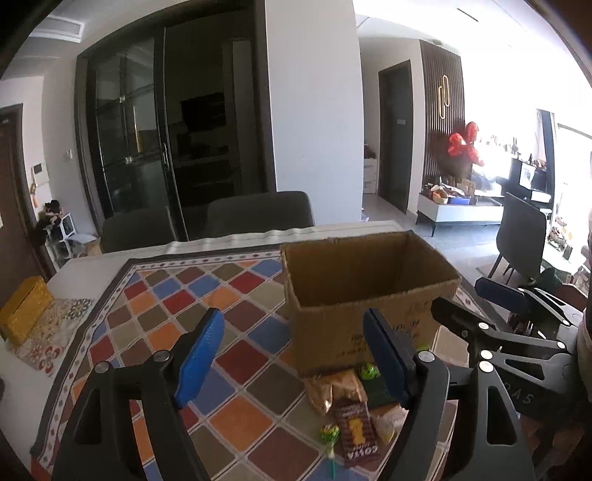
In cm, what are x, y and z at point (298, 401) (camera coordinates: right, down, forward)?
(0.7, 20.8, 26.7)

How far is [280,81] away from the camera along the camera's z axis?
1.088 metres

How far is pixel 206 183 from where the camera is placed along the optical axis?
164.6 centimetres

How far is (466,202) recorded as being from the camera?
6.502 feet

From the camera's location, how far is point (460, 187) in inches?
82.17

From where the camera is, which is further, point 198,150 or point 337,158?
point 198,150

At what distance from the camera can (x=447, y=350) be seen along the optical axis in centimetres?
30.3

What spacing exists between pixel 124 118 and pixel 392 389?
1.959 m

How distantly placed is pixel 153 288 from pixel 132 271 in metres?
0.158

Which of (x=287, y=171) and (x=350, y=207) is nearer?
(x=287, y=171)

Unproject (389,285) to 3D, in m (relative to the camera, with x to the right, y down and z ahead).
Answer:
(0.188, 0.066, 0.415)

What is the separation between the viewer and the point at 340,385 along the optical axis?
24.8 centimetres

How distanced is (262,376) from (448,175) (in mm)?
2905

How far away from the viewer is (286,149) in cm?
131.1

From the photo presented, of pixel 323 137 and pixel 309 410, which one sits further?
pixel 323 137

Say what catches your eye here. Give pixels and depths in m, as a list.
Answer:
- cloth (207, 296): 0.476 m

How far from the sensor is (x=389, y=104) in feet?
8.754

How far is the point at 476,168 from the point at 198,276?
10.592ft
